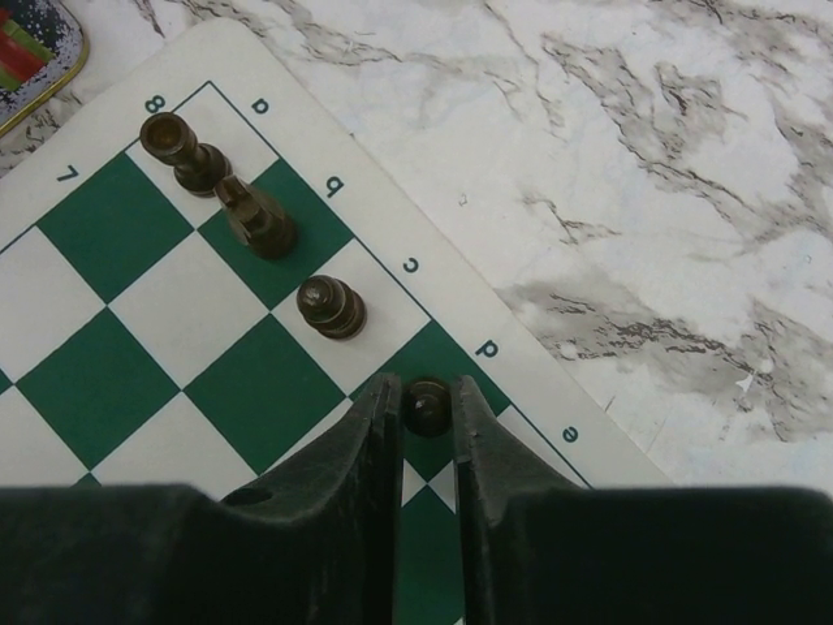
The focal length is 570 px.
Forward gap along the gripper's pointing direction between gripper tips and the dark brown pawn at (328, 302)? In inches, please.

0.5 in

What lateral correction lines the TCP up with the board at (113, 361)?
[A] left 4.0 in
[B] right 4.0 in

[A] left 4.0 in

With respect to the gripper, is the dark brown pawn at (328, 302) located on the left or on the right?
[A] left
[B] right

[A] left

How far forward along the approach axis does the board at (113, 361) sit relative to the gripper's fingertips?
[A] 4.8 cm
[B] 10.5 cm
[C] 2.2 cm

[C] 2.2 cm

